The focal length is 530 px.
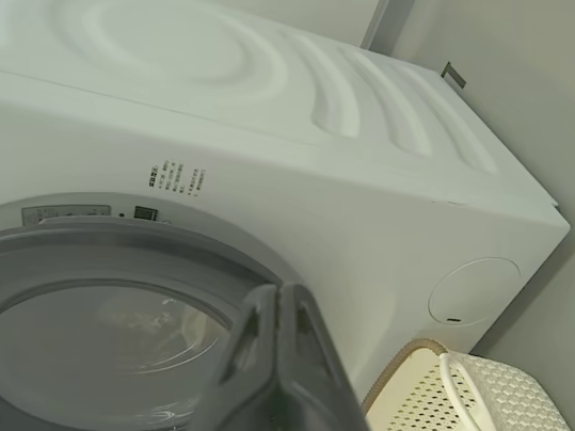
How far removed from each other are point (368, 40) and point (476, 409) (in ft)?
2.425

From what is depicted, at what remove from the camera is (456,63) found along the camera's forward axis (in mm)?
873

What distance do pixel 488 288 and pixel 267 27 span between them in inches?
17.73

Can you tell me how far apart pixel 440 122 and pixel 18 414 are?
63.7 centimetres

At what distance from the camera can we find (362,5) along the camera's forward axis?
3.248 feet

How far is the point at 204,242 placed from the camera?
44.4 cm

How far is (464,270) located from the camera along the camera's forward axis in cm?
56.7

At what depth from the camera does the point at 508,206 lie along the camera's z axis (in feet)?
1.777

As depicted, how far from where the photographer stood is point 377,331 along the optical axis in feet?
2.002

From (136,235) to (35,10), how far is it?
0.839ft

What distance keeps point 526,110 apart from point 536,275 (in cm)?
22.0

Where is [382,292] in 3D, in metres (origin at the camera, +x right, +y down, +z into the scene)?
(0.101, 0.083, 0.569)

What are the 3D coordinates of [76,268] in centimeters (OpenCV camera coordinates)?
(-18.0, 4.5, 44.6)

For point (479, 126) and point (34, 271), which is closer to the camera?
point (34, 271)

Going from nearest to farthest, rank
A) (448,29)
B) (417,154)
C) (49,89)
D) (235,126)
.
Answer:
(49,89) < (235,126) < (417,154) < (448,29)

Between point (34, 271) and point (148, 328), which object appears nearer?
point (34, 271)

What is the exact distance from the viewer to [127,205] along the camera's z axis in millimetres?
465

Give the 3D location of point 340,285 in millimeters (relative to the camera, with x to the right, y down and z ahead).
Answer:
(55, 73, 553)

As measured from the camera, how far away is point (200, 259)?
1.467 feet

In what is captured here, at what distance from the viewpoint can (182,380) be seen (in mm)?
664

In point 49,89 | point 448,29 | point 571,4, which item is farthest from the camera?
point 448,29

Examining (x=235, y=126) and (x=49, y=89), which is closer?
(x=49, y=89)

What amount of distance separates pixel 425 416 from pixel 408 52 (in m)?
0.685
